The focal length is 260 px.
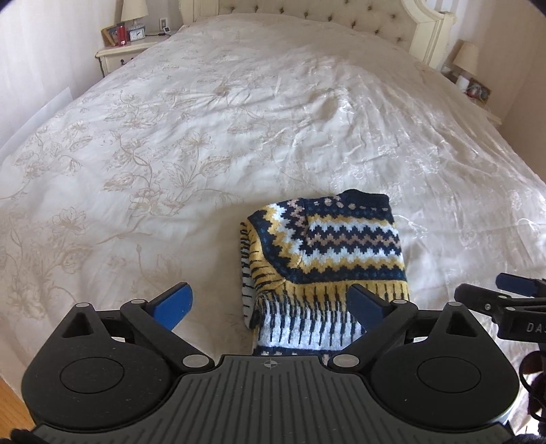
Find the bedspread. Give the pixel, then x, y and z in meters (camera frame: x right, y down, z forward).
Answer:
[171,154], at (-0.182, -0.135, 0.427)

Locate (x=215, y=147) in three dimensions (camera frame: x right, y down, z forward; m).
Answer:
(-0.101, -0.148, 0.447)

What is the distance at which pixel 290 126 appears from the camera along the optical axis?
51.4 cm

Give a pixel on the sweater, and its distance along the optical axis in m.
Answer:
(324, 260), 0.304 m

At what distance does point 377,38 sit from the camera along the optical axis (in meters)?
1.13

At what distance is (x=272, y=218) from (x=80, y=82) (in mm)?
1759

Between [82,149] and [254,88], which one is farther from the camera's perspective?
[254,88]

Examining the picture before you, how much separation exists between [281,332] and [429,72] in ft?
5.31

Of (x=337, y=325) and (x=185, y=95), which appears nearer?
(x=337, y=325)

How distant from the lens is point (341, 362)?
6.1 cm

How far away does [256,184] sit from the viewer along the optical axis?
0.40 meters

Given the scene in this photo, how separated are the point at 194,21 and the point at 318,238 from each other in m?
1.78

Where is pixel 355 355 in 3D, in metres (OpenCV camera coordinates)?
(0.024, 0.036, 0.063)

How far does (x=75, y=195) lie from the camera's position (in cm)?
34.0

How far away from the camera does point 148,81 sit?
0.60 m

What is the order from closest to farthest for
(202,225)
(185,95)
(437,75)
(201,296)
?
(201,296)
(202,225)
(185,95)
(437,75)

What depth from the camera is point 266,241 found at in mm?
316

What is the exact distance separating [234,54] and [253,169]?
685mm

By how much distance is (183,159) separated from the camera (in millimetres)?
422
